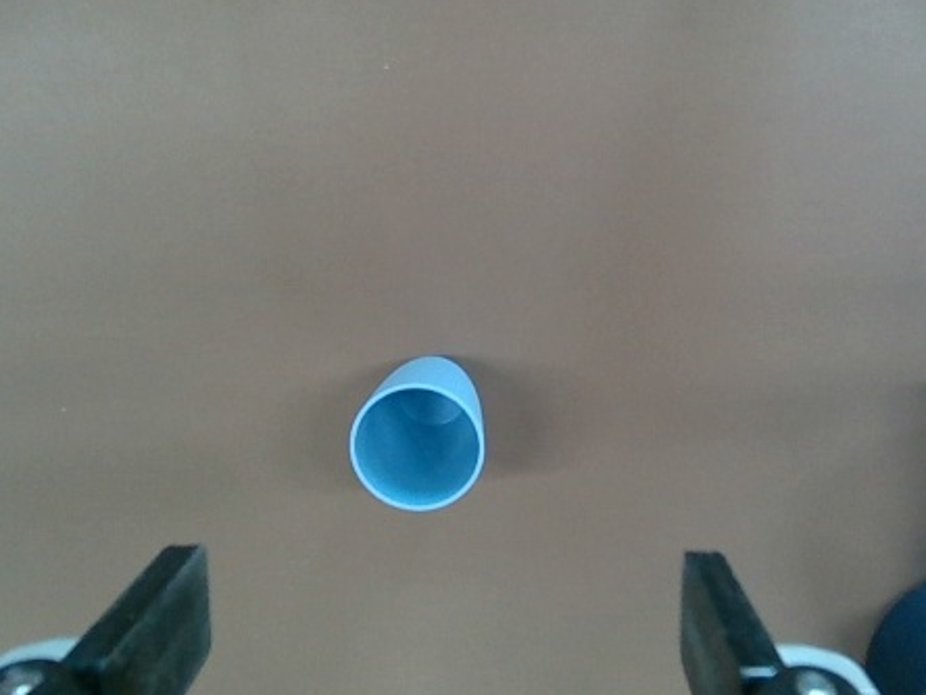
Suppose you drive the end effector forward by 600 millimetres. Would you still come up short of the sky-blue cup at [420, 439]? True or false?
False

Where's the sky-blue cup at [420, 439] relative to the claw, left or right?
left

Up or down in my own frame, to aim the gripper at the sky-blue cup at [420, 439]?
Down

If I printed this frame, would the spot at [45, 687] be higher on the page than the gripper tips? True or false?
False

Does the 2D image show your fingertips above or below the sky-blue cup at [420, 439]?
Below

